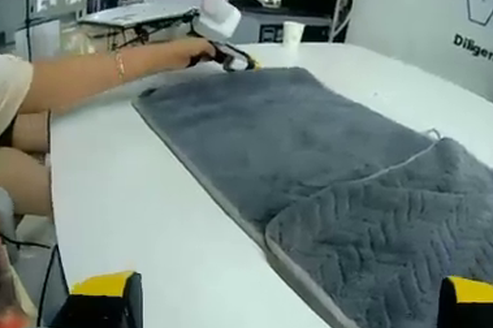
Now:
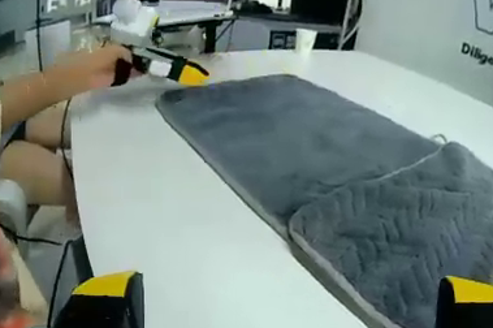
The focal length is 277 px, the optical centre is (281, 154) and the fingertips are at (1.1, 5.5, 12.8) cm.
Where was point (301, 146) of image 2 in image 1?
[283, 144]
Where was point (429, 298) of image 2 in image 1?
[417, 311]
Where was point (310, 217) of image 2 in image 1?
[288, 223]
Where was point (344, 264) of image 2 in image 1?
[323, 275]
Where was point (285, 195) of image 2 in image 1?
[263, 199]
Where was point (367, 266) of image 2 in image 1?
[349, 277]
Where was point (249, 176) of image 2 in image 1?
[226, 178]
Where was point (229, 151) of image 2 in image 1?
[207, 151]
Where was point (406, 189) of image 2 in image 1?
[394, 190]
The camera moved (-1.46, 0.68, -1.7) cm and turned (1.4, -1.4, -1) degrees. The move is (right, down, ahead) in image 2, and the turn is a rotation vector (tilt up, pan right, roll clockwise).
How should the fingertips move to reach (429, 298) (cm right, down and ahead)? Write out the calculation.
Match in image 1: (417, 311)
Lens distortion: noticeable, but triangulation still works here
Corrected for the turn = (417, 311) rotated by (-1.4, 1.4, 1) degrees = (425, 325)
Disparity in y = 325 - 298 = 27 px
Pixels from centre = 325 - 154 = 171 px
Depth = (focal length * move down - pixels from centre * move ahead) / disparity = (277 * 0.68 - 171 * (-1.7)) / 27 = (188.36 - (-290.7)) / 27 = 479.06 / 27 = 17.7 cm
Right of the camera ~ 11.9 cm
Down from the camera ~ 11.6 cm
Offset = (right, down, depth) - fingertips = (11.9, 11.6, 17.7) - (1.1, 5.5, 12.8) = (10.8, 6.1, 4.9) cm
If I closed now, would that point be between the fingertips? no
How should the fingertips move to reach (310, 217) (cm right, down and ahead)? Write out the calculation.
Match in image 1: (288, 223)
Lens distortion: small
Corrected for the turn = (288, 223) rotated by (-1.4, 1.4, 1) degrees = (294, 230)
Disparity in x = 294 - 310 = -16 px
Pixels from centre = 294 - 281 = 13 px
Depth = (focal length * move right - pixels from centre * move ahead) / disparity = (277 * (-1.46) - 13 * (-1.7)) / (-16) = (-404.42 - (-22.1)) / (-16) = -382.32 / (-16) = 23.9 cm
Right of the camera ~ 2.6 cm
Down from the camera ~ 5.6 cm
Offset = (right, down, depth) - fingertips = (2.6, 5.6, 23.9) - (1.1, 5.5, 12.8) = (1.5, 0.1, 11.1) cm
If I closed now, would that point be between the fingertips? no
